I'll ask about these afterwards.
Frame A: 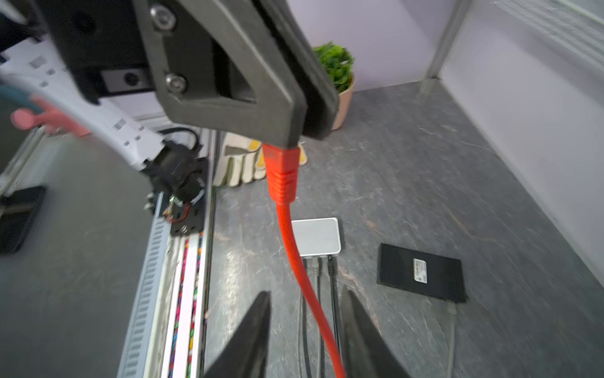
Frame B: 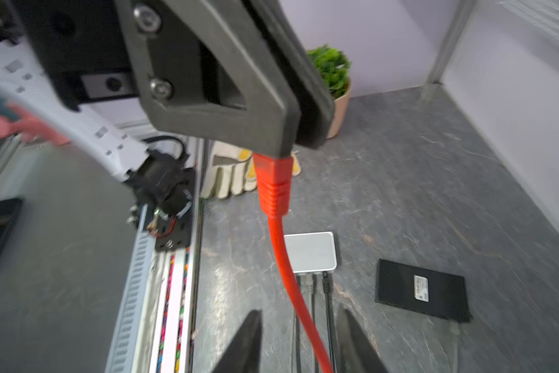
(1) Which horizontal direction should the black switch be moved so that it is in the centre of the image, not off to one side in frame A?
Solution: left
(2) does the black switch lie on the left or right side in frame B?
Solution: right
